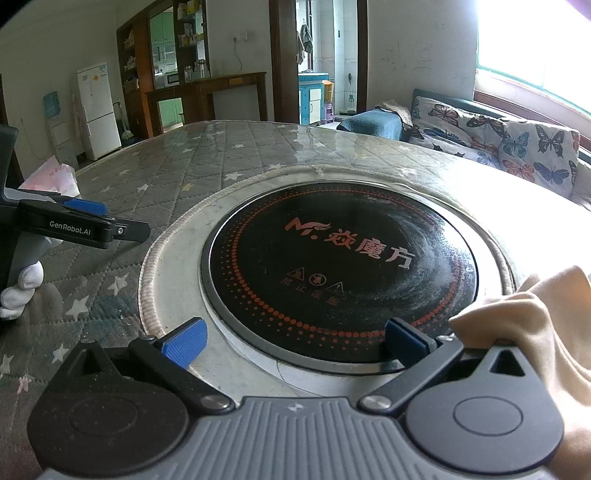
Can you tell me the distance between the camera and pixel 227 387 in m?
0.129

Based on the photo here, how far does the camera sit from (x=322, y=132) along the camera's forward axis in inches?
19.91

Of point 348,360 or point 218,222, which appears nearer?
point 348,360

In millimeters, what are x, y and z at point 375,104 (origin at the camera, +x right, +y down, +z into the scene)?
(586, -1114, 1747)

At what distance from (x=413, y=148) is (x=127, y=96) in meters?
4.863

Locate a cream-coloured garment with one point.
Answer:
[547, 324]

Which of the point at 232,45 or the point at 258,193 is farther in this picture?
the point at 232,45

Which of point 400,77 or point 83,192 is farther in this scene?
point 400,77

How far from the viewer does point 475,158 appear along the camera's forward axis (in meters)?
1.217

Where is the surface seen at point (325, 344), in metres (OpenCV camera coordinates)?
(0.017, 0.051, 0.152)

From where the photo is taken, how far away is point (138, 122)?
351.8 centimetres

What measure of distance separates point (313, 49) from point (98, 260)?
440.3 centimetres

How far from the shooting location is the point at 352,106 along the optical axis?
3.982 m

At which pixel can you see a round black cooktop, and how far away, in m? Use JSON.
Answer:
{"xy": [343, 273], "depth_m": 0.198}

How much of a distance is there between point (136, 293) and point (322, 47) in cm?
454.2

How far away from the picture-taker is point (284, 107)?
2.252 m

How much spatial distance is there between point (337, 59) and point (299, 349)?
4577mm

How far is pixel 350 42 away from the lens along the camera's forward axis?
10.818 ft

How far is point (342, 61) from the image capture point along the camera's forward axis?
11.716 feet
